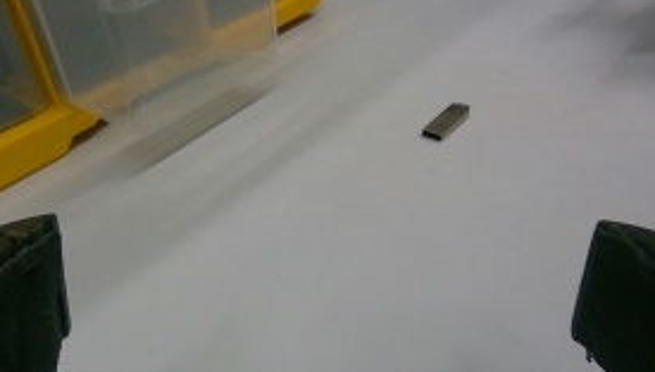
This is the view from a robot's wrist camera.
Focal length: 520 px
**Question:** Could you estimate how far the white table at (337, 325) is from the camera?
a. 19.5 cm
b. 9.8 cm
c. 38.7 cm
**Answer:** a. 19.5 cm

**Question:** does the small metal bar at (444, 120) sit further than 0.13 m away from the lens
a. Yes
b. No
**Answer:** a. Yes

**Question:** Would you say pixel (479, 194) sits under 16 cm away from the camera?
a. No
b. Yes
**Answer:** a. No

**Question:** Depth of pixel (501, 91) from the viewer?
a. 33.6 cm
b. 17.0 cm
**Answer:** a. 33.6 cm

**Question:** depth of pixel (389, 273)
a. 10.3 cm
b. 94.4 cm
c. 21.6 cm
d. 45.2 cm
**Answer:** c. 21.6 cm

